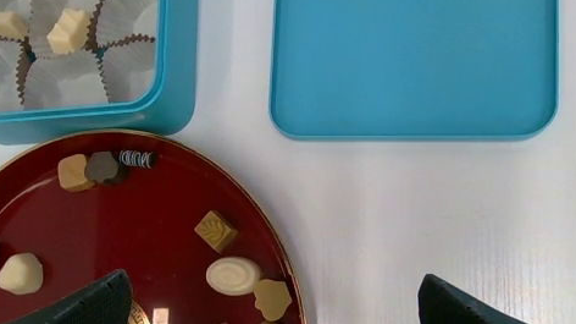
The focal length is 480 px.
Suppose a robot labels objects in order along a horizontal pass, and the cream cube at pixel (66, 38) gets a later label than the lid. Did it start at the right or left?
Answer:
right
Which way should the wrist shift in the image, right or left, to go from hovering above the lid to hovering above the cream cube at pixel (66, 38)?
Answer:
left
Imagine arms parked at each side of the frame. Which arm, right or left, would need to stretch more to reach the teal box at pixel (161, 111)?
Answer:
right
